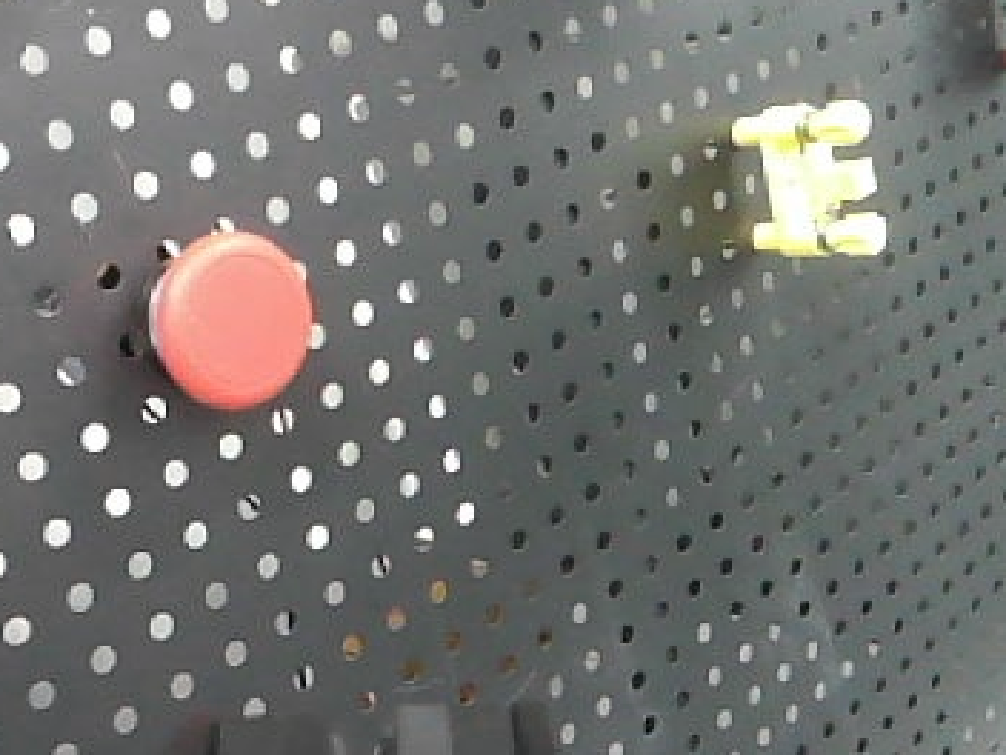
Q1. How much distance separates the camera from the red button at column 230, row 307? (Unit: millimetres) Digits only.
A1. 302

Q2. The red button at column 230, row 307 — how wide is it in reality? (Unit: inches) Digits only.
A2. 1.5

